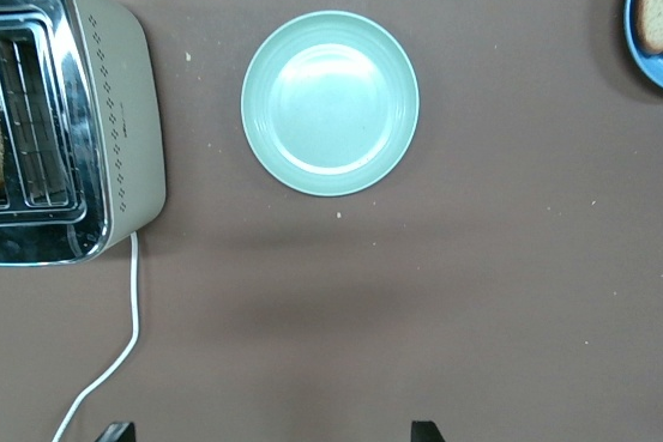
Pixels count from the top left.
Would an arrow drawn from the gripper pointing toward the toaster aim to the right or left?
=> left
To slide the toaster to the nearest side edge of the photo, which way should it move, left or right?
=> left
